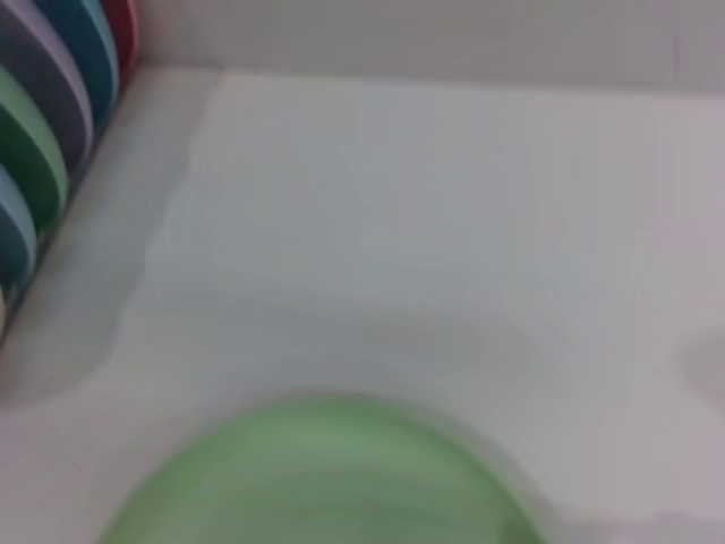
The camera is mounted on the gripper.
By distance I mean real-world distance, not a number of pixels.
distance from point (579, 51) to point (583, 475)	9.1 inches
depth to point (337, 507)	12.2 inches
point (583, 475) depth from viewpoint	12.1 inches
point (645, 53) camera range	15.0 inches
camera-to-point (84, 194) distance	16.9 inches
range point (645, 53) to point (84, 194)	13.4 inches
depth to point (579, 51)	15.3 inches
